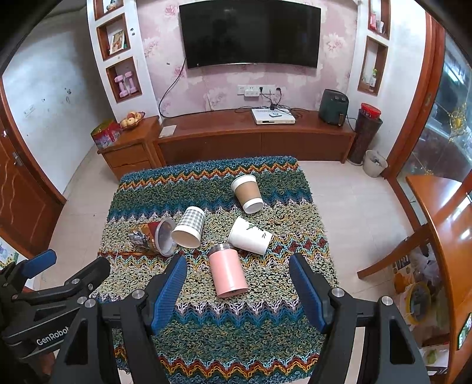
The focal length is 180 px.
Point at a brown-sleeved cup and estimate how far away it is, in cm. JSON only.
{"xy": [247, 193], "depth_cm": 45.2}
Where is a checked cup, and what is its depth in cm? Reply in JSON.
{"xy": [190, 227], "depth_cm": 39.3}
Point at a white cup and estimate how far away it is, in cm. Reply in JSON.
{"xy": [250, 235], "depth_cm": 38.1}
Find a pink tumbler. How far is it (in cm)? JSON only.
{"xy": [228, 272], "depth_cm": 33.6}
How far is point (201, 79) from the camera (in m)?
1.23
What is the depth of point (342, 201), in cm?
131.9
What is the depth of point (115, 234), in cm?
45.9
